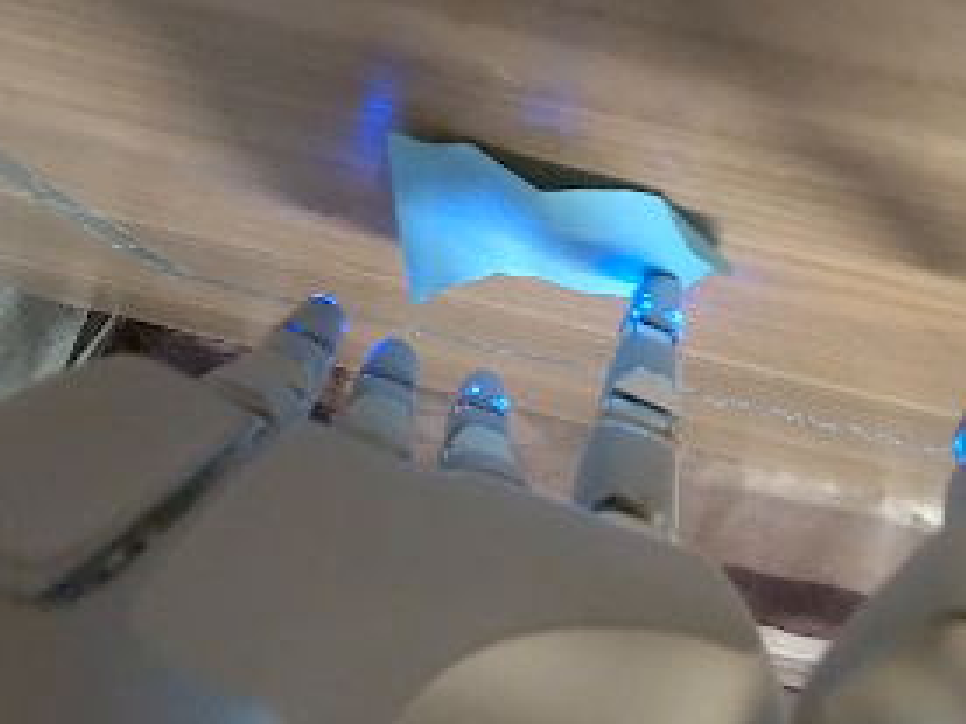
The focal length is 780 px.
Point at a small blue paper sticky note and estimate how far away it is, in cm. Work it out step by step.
Pixel: (484, 225)
Edges: (395, 218), (671, 209)
Span in pixels = sqrt((671 - 395)**2 + (218 - 209)**2) = 276 px
Physical span ~ 6.0 cm
Distance = focal length * physical span / span in pixels = 780 * 6.0 / 276 = 17.0 cm
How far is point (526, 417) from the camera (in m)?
0.614
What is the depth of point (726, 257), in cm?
17.9
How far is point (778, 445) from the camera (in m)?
0.478
